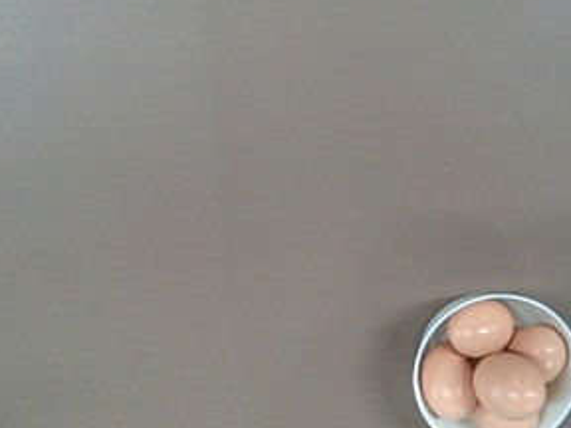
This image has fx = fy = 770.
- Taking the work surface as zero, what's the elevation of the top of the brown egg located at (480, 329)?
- Its top is 4.6cm up.
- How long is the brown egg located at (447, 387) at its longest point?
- around 5.1cm
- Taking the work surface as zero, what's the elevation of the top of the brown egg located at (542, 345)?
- It reaches 4.1cm.
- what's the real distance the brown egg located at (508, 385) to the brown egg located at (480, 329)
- Approximately 4.1cm.
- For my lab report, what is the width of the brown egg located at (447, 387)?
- Best guess: 3.4cm.
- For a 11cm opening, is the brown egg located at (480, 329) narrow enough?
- yes
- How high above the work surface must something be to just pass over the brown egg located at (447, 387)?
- Its top is 4.9cm up.
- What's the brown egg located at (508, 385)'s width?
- Approximately 4.4cm.
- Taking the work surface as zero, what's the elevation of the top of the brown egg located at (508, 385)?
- Its top is 7.5cm up.
